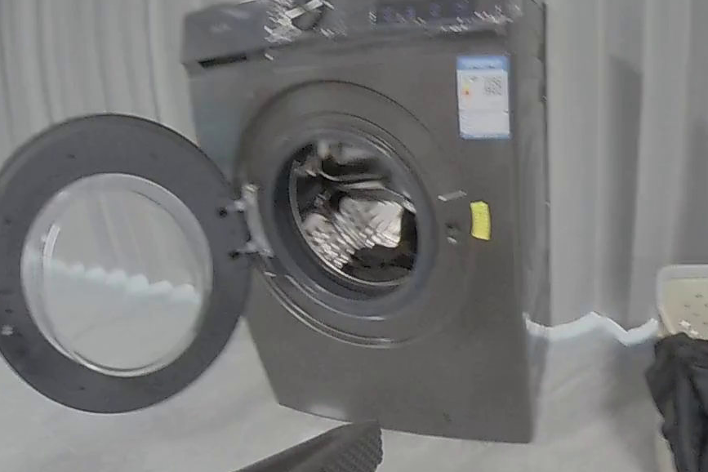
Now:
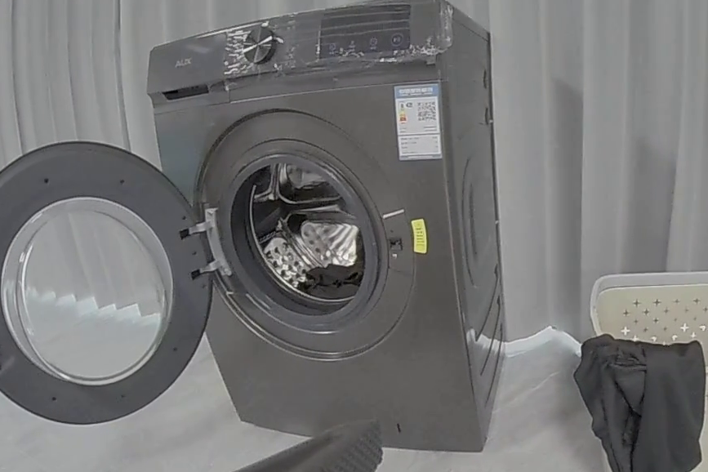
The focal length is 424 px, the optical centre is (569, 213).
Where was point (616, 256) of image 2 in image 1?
[669, 245]
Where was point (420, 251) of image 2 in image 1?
[481, 235]
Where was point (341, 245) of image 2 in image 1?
[382, 223]
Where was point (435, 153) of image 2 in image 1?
[501, 131]
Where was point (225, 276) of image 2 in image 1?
[266, 257]
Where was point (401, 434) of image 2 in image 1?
[449, 423]
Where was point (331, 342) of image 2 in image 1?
[380, 328]
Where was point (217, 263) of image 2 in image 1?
[257, 243]
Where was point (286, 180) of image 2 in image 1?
[327, 155]
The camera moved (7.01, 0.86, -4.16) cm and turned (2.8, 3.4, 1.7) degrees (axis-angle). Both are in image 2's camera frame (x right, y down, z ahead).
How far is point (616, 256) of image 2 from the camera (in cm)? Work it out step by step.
In image 1: (669, 245)
Lens distortion: small
Corrected for the turn = (669, 245) rotated by (-2.8, -3.4, -1.7) degrees = (644, 263)
Parallax in x = 644 - 616 = 28 px
Pixels from centre = 644 - 569 = 75 px
Depth = (focal length * move right - pixels from centre * move ahead) / parallax = (424 * 7.01 - 75 * (-4.16)) / 28 = (2972.24 - (-312)) / 28 = 3284.24 / 28 = 117.3 cm
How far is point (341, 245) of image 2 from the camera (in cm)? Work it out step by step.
In image 1: (382, 223)
Lens distortion: too large to triangulate
Depth by eye ≈ 97.9 cm
